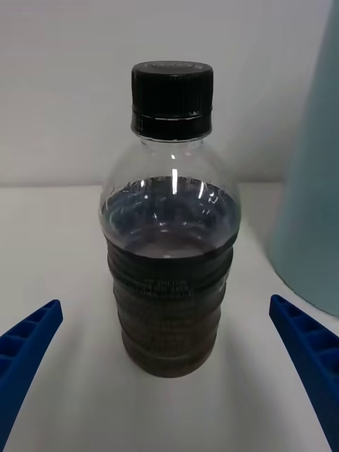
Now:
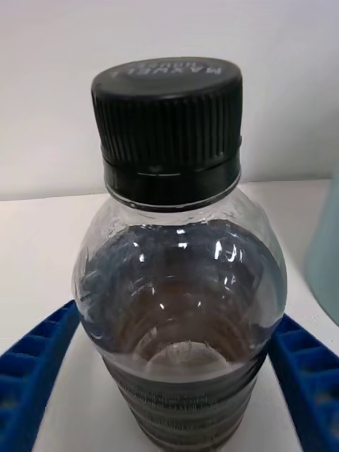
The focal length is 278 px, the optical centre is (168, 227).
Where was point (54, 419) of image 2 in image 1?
[57, 352]
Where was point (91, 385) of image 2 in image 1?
[88, 329]
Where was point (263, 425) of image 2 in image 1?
[228, 358]
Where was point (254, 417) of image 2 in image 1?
[221, 353]
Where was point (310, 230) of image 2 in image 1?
[276, 223]
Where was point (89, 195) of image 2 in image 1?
[86, 186]
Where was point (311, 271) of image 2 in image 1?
[274, 250]
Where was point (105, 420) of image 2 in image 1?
[100, 353]
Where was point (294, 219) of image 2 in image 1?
[263, 215]
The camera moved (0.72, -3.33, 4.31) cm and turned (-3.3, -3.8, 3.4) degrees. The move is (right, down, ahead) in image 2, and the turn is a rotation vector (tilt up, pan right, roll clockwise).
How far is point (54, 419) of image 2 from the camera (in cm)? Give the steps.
Same point in image 1: (57, 352)
Lens distortion: small
With the camera's turn undone = (57, 352) rotated by (3.3, 3.8, -3.4) degrees = (87, 336)
Shift in y = 336 − 419 = -83 px
Pixels from centre = 336 − 227 = 109 px
Depth = (focal length × move down − pixels from centre × move ahead) ÷ shift = (278 × (-3.33) − 109 × 4.31) ÷ (-83) = (-925.74 − 469.79) ÷ (-83) = -1395.53 ÷ (-83) = 16.8 cm
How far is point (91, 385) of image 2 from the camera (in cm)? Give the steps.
Same point in image 1: (88, 329)
Lens distortion: small
With the camera's turn undone = (88, 329) rotated by (3.3, 3.8, -3.4) degrees = (114, 314)
Shift in y = 314 − 385 = -71 px
Pixels from centre = 314 − 227 = 87 px
Depth = (focal length × move down − pixels from centre × move ahead) ÷ shift = (278 × (-3.33) − 87 × 4.31) ÷ (-71) = (-925.74 − 374.97) ÷ (-71) = -1300.71 ÷ (-71) = 18.3 cm
